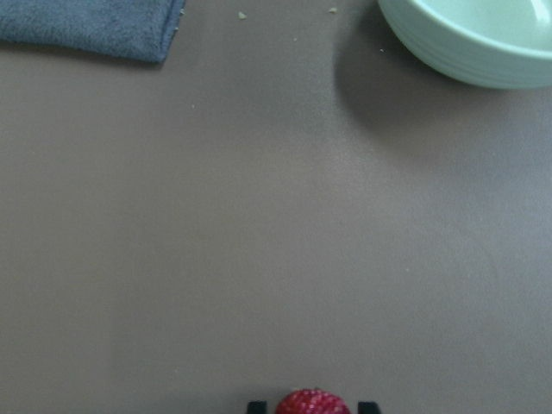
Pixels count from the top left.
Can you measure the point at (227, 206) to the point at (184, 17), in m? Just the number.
0.113
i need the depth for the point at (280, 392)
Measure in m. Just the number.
0.167
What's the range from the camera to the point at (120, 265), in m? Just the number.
0.186
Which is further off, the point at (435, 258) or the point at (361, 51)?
point at (361, 51)
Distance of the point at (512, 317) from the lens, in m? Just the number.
0.171
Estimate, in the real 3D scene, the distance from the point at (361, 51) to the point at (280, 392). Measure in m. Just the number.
0.170
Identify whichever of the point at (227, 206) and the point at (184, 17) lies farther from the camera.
point at (184, 17)
